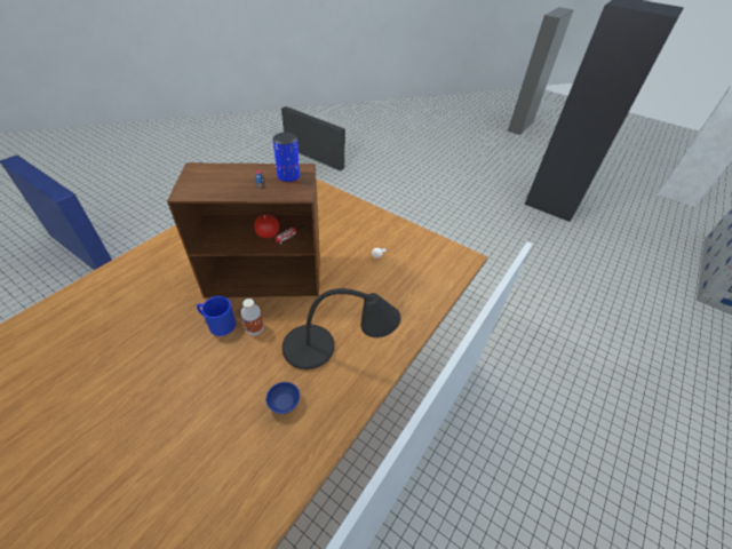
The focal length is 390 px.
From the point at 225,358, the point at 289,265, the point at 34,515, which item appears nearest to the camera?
the point at 34,515

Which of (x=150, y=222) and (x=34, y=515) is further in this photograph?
(x=150, y=222)

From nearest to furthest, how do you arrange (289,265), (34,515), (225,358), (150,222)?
(34,515)
(225,358)
(289,265)
(150,222)

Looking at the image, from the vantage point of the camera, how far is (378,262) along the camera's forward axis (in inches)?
58.33

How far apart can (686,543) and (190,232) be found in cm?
206.7

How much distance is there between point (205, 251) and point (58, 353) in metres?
0.509

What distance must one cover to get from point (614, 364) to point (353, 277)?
4.880 feet

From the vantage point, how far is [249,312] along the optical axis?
3.803ft

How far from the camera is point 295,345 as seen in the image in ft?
3.888

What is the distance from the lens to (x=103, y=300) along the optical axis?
129.4 cm

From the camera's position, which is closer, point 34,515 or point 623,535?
point 34,515

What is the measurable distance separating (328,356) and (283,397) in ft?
0.568

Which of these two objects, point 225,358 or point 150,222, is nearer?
point 225,358

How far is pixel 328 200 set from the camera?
5.715ft

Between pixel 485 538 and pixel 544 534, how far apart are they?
0.225 m

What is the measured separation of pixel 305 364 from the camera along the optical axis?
1.143 m

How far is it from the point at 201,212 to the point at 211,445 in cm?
72.1

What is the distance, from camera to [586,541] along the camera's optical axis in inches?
57.02

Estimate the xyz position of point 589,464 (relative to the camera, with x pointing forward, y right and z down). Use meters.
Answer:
(1.641, 0.930, 0.792)

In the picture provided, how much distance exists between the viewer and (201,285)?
1.290 meters

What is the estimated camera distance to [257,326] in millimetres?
1204

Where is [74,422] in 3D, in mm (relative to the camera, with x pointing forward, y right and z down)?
(1013, -747, 380)

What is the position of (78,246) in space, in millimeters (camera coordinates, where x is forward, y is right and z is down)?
(2143, -1562, -152)
